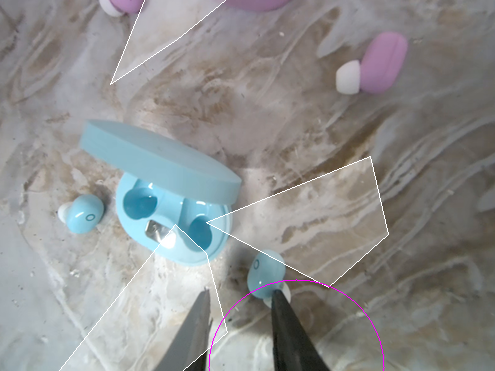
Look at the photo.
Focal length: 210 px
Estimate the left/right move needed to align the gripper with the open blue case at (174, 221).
Left 2.9 cm.
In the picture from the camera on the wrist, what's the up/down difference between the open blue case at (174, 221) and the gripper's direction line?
Up 2.9 cm.
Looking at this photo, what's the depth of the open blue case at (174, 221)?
Approximately 9.7 cm.
